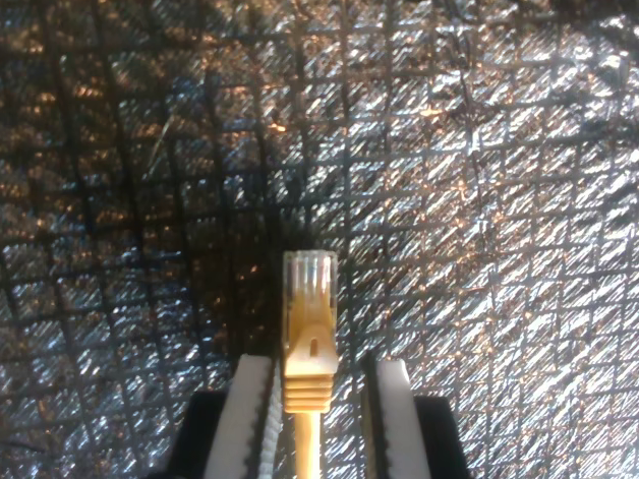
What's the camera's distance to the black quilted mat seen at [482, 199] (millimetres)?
143 mm.
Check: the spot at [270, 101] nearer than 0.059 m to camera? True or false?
False.
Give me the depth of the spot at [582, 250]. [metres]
Roughly 0.153 m.
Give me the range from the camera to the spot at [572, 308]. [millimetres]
Roughly 159 mm from the viewpoint.
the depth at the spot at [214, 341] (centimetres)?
The spot at [214, 341] sits about 14.2 cm away.
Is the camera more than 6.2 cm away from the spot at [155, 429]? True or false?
True.
